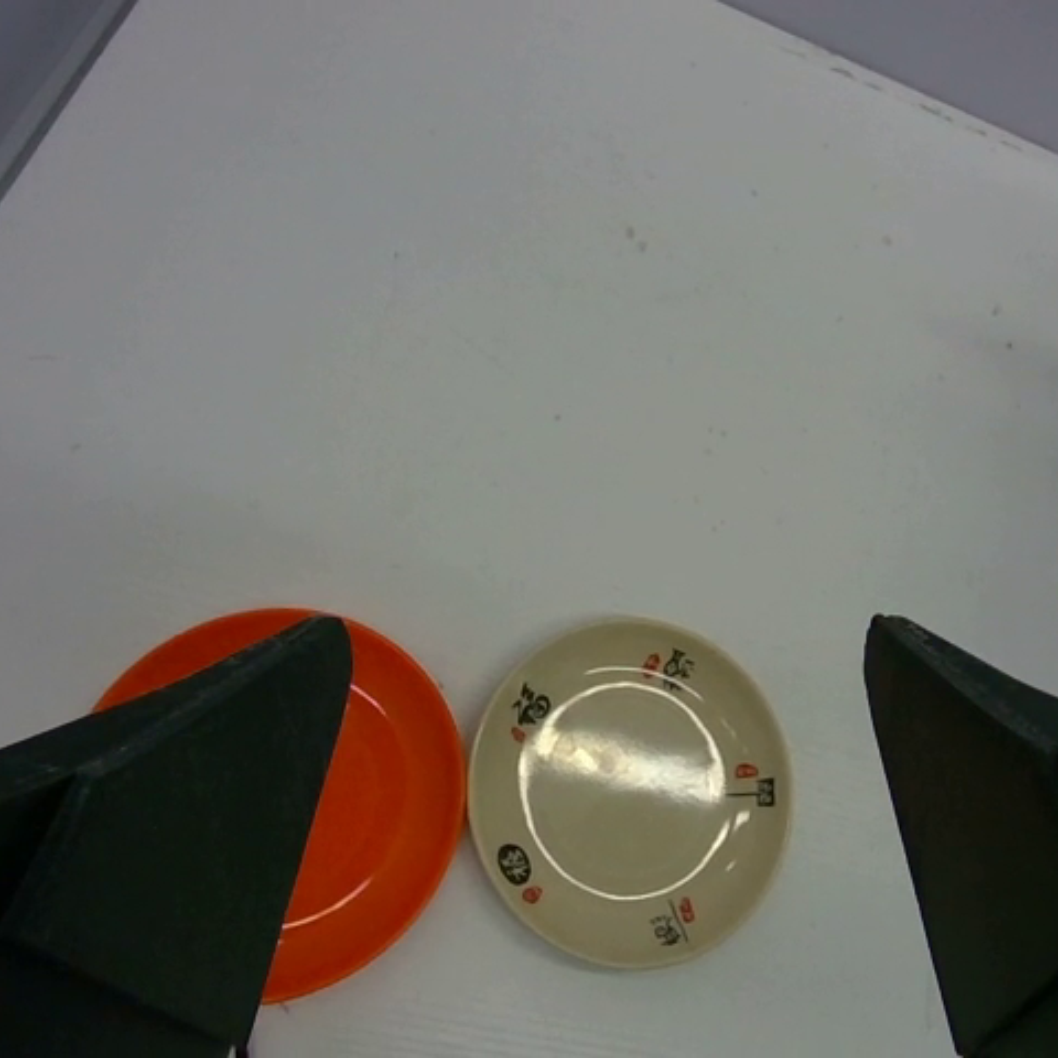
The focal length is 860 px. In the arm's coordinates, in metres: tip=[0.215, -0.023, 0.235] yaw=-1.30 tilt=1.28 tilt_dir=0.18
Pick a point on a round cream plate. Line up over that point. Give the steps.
Round cream plate: pixel (629, 794)
Going straight down, the gripper lands at: (471, 782)
Error right in the image ≈ 0.072 m
Error up in the image ≈ -0.002 m
Image right, in the arm's axes = (cos(yaw), sin(yaw)) = (cos(-1.30), sin(-1.30)) = (0.267, -0.964)
Image up, in the arm's axes = (-sin(yaw), cos(yaw)) = (0.964, 0.267)
Move = error right · image right + error up · image up = 0.072 · (0.267, -0.964) + (-0.002) · (0.964, 0.267) = (0.017, -0.070) m
Goal = tip + move = (0.215, -0.023) + (0.017, -0.070) = (0.232, -0.093) m
Distance to move = √(0.017² + (-0.070)²) = 0.072 m
Already lined up (within 0.02 m)? 0.072 ≥ 0.02, so no
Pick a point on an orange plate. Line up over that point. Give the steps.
Orange plate: pixel (384, 832)
Going straight down, the gripper lands at: (471, 782)
Error right in the image ≈ -0.034 m
Error up in the image ≈ -0.021 m
Image right, in the arm's axes = (cos(yaw), sin(yaw)) = (cos(-1.30), sin(-1.30)) = (0.267, -0.964)
Image up, in the arm's axes = (-sin(yaw), cos(yaw)) = (0.964, 0.267)
Move = error right · image right + error up · image up = -0.034 · (0.267, -0.964) + (-0.021) · (0.964, 0.267) = (-0.029, 0.027) m
Goal = tip + move = (0.215, -0.023) + (-0.029, 0.027) = (0.186, 0.004) m
Distance to move = √((-0.029)² + 0.027²) = 0.040 m
Already lined up (within 0.02 m)? 0.040 ≥ 0.02, so no
